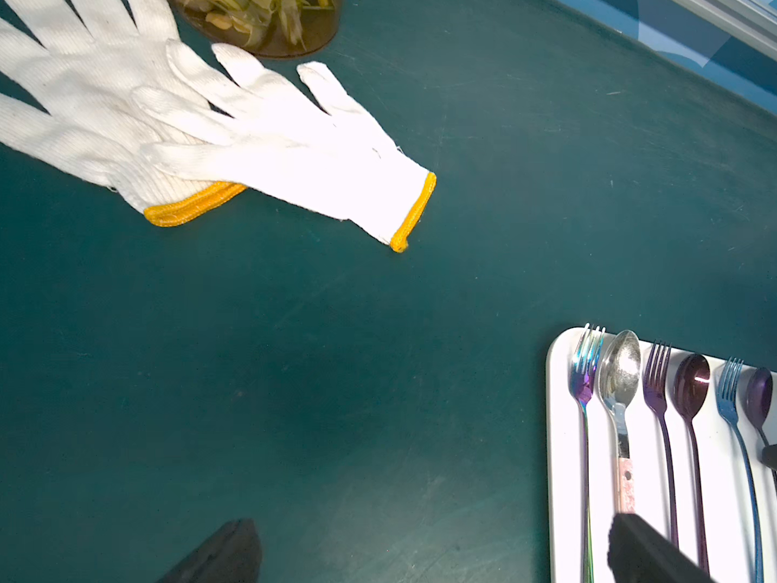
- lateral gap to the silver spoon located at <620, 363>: 5.7 inches to the right
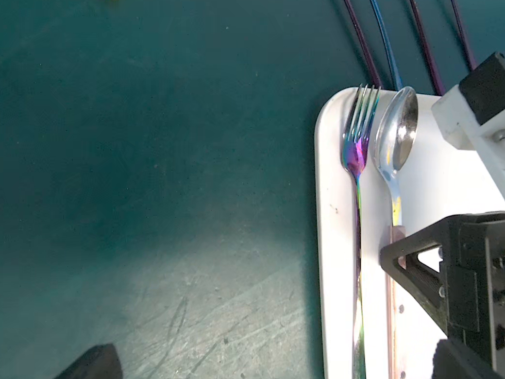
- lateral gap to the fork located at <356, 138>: 2.2 inches to the right
